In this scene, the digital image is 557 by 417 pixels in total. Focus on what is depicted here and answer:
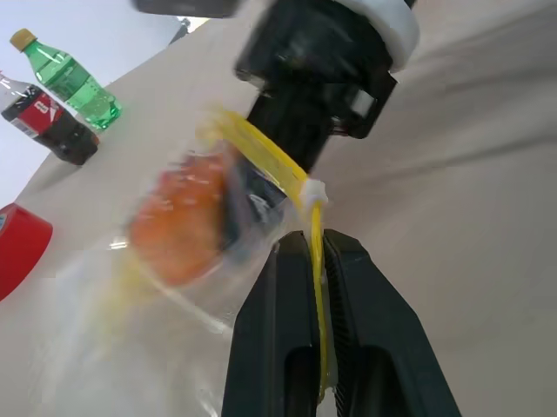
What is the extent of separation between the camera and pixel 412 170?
173 millimetres

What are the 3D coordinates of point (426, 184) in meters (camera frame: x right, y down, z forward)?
(0.071, -0.012, 0.164)

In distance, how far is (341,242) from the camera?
0.273 ft

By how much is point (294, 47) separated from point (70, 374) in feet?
0.810

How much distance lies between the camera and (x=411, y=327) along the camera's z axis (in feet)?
0.207

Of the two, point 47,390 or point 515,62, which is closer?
point 515,62

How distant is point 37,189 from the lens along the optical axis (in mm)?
558

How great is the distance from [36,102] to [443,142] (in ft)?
1.611

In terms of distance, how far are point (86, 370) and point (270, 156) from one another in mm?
203

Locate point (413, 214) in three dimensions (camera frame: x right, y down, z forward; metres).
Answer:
(0.063, 0.002, 0.159)

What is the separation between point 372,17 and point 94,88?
0.516m

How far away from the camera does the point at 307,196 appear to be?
0.099m

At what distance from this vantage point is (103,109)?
1.750 feet

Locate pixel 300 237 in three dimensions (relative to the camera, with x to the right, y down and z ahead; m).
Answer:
(0.006, 0.007, 0.089)

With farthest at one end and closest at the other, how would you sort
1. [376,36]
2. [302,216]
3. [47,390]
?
[47,390]
[376,36]
[302,216]

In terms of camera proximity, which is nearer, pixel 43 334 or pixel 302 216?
pixel 302 216

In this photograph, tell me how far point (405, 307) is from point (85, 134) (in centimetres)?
54.2

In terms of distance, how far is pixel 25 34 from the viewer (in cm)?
45.1

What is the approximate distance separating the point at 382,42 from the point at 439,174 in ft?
0.223

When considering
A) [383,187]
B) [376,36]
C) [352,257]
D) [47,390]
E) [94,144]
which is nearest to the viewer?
[352,257]

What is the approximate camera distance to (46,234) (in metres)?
0.401

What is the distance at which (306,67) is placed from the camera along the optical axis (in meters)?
0.133

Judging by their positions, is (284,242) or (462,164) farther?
(462,164)
